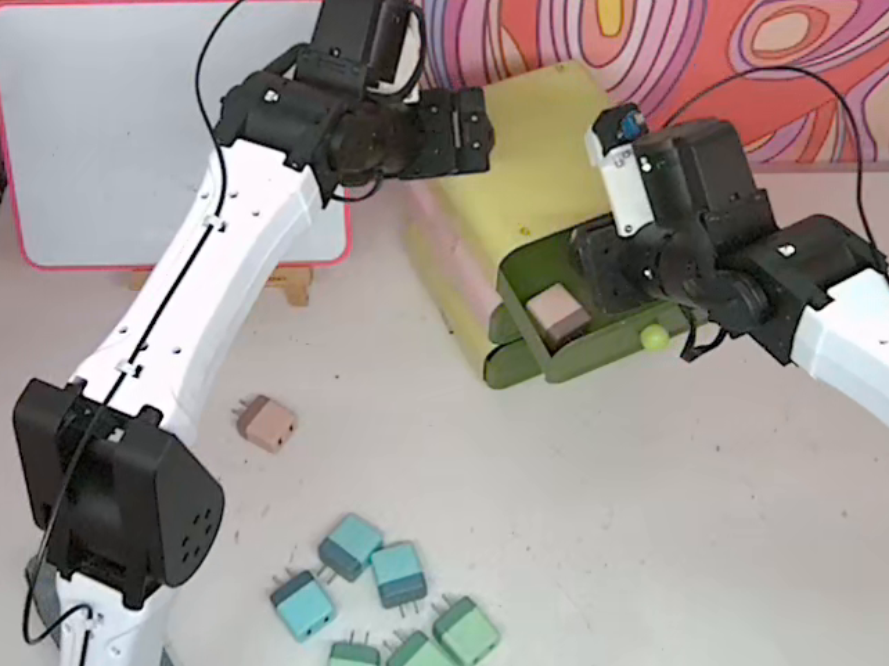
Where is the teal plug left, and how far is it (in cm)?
(299, 598), 87.4 cm
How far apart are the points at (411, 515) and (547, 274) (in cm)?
25.9
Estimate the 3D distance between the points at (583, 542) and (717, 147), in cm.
44.5
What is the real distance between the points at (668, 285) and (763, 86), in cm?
58.3
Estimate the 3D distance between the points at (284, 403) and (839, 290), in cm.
59.5
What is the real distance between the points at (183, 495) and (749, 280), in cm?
34.3
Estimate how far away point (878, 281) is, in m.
0.569
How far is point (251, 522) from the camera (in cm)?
94.5
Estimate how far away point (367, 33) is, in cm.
66.6
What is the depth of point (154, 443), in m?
0.517
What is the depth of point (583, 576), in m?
0.911
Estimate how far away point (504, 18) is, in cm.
110.6
